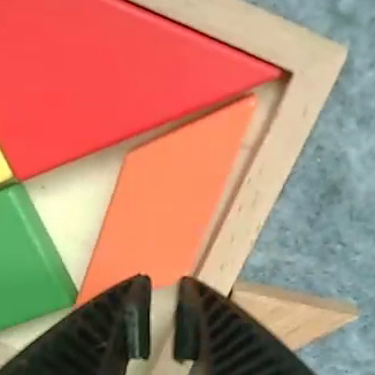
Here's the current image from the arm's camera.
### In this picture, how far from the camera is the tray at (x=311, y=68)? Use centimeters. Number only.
12.1

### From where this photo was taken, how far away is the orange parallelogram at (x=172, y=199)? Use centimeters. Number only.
13.1

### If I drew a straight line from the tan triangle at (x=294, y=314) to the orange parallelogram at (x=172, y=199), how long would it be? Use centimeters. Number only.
4.5

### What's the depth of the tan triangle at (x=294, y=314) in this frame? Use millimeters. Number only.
138

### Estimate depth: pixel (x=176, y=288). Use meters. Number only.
0.141

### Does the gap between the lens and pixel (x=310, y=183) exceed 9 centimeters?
Yes.

